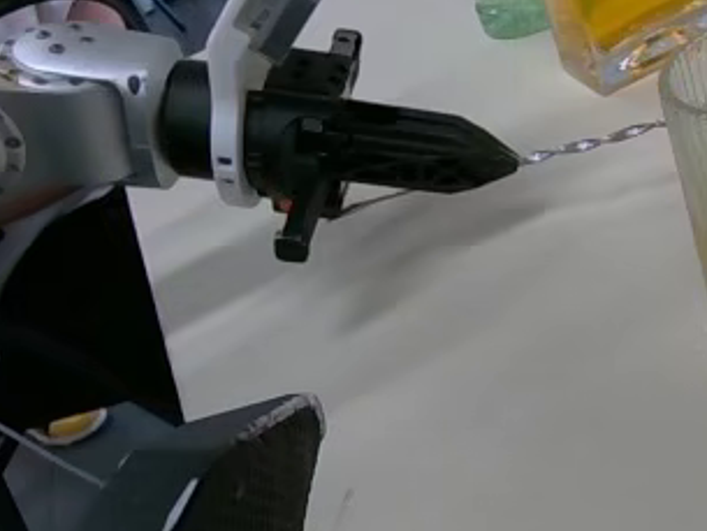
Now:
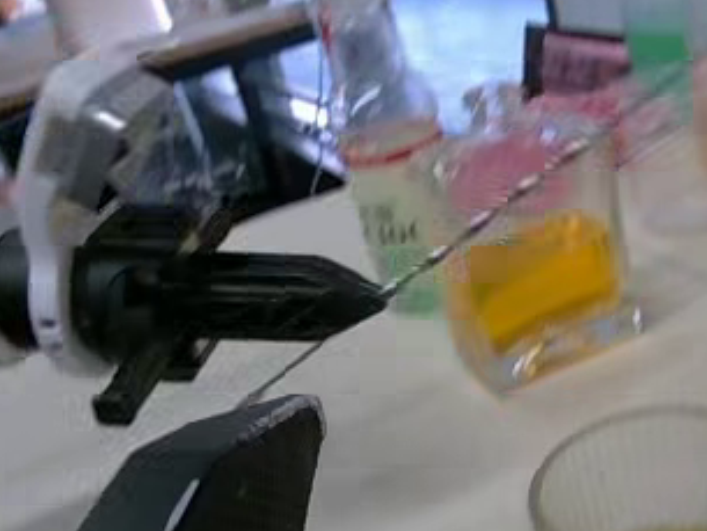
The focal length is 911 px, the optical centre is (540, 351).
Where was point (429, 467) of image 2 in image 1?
[546, 157]
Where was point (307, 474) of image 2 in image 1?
on the gripper
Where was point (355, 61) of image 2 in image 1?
out of view
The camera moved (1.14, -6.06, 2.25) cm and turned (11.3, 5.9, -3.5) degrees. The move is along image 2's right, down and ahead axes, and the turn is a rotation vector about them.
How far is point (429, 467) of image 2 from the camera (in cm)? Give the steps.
Match in image 1: (546, 157)
Lens distortion: small
Without the rotation = (546, 157) rotated by (-11.3, -5.9, 3.5) degrees = (459, 337)
Parallax in y = 337 - 467 = -130 px
Pixels from centre = 337 - 351 = -14 px
Depth = (focal length * move down - pixels from centre * move ahead) / parallax = (911 * (-6.06) - (-14) * 2.25) / (-130) = (-5520.66 - (-31.5)) / (-130) = -5489.16 / (-130) = 42.2 cm
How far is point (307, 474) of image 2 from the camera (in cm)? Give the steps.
Match in image 1: it moves with the camera, so can't triangulate
Estimated depth: about 9.5 cm
